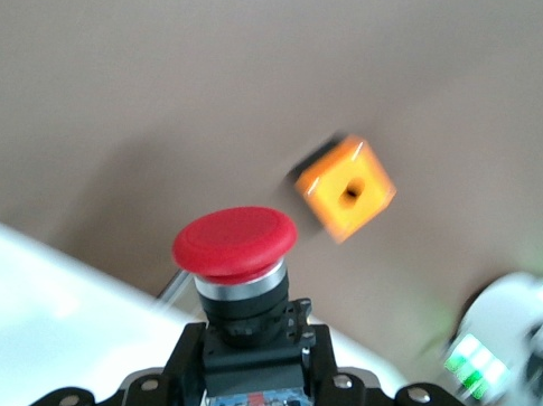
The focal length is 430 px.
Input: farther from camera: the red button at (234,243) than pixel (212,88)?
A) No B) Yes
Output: A
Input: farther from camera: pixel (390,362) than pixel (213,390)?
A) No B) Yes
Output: B
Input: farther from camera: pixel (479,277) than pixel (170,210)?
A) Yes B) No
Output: A
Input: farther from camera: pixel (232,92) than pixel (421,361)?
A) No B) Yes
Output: A
